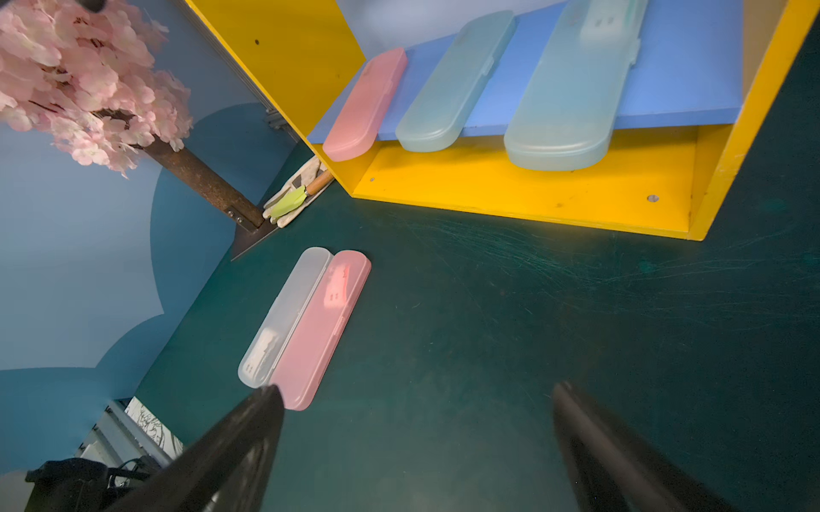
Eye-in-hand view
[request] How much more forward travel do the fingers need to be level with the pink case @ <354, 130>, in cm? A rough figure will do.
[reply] about 33cm
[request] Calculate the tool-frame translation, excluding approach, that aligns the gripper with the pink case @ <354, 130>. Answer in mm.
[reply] left 76mm, up 40mm
